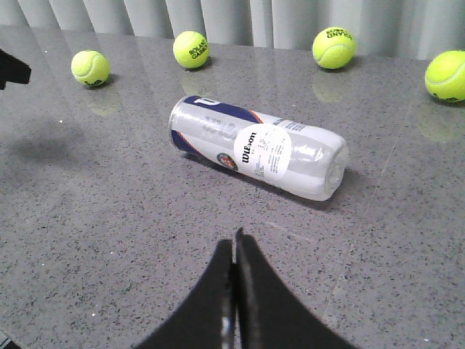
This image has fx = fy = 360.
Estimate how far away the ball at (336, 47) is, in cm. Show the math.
Physical size ~ 6.9 cm
Edge pixels: (312, 47), (355, 47)
Size in pixels = 355 - 312 = 43 px
Distance = focal length * physical size / size in pixels = 360 * 6.9 / 43 = 57.8 cm
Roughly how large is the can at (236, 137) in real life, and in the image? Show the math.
Physical size ~ 21.2 cm
Edge pixels: (171, 115), (343, 173)
Size in pixels = sqrt((343 - 171)**2 + (173 - 115)**2) = 182 px
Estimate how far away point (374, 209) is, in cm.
36.5
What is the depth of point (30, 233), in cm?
40.6
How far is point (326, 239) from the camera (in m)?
0.34
